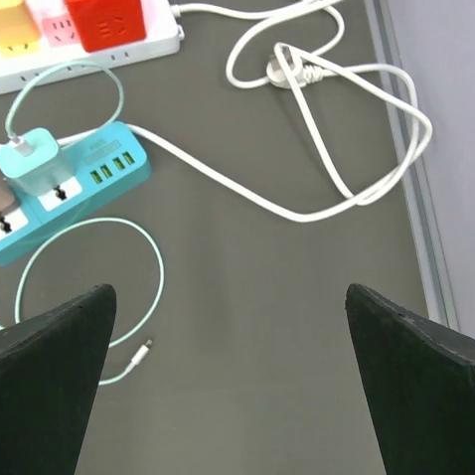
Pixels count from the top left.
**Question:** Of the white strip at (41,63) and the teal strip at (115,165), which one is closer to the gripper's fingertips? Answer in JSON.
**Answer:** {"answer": "teal strip"}

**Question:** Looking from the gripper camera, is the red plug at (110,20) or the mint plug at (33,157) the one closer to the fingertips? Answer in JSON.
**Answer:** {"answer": "mint plug"}

